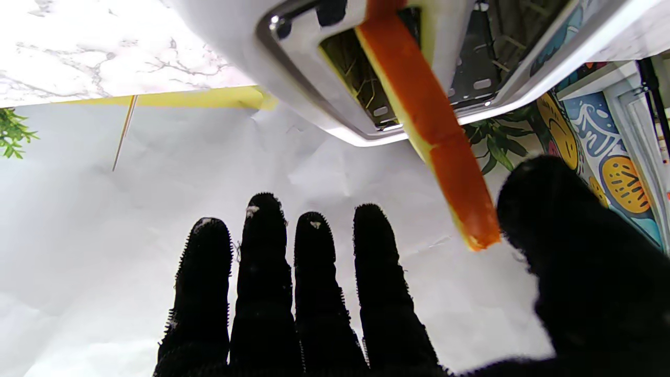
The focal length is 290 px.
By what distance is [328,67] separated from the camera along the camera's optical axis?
10.0cm

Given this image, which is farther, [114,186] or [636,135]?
[636,135]

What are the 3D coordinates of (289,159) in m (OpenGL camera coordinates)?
(-0.104, 0.088, -0.785)

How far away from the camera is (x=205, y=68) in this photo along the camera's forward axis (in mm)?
372

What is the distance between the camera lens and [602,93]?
937 millimetres

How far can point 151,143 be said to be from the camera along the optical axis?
605mm

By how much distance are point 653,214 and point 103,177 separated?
1461 mm

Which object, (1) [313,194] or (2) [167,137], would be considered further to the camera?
(1) [313,194]

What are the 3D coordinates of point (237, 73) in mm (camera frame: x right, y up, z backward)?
(-125, 164, -396)

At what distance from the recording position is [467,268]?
0.723 meters

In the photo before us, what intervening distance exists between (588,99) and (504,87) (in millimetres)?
1117

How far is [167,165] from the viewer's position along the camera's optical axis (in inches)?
24.20

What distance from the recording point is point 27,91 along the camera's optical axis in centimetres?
34.4

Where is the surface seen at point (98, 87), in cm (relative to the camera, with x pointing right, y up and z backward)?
(-29.7, 13.5, -36.7)

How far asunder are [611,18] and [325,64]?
0.100m

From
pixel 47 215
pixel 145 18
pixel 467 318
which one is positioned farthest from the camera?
pixel 467 318

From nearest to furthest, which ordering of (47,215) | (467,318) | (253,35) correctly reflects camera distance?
(253,35) < (47,215) < (467,318)

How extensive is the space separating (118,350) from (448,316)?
0.704 meters

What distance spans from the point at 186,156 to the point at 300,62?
2.046 ft

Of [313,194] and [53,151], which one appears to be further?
[313,194]

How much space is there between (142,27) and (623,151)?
1.275 meters

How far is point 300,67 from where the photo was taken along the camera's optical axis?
9.3cm

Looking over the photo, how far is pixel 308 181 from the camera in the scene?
30.88 inches
